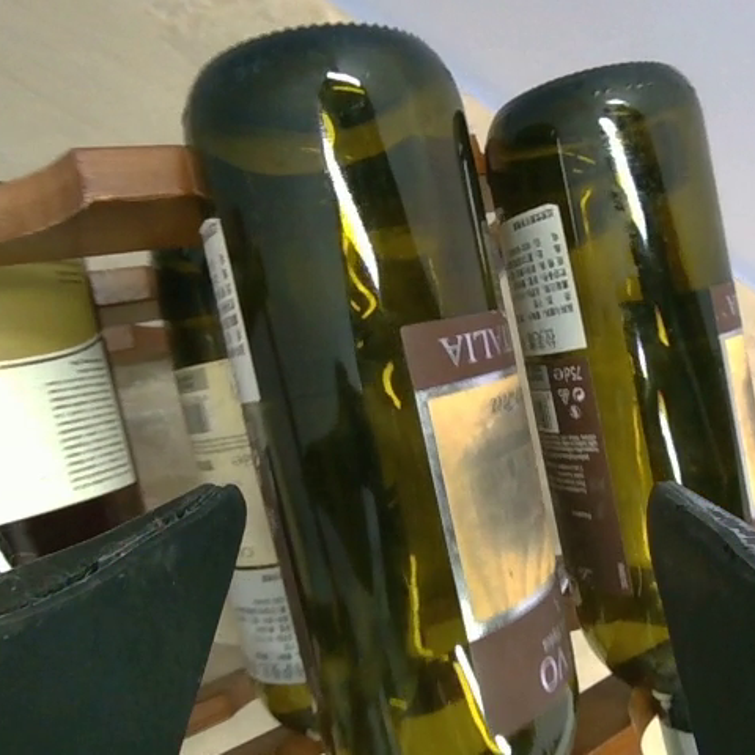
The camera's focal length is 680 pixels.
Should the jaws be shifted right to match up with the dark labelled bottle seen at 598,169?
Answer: yes
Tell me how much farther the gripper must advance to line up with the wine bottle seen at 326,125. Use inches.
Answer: roughly 2.5 inches
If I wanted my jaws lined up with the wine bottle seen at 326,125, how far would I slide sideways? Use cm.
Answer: 2.6 centimeters left
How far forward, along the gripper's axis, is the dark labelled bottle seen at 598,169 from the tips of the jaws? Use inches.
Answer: roughly 3.9 inches
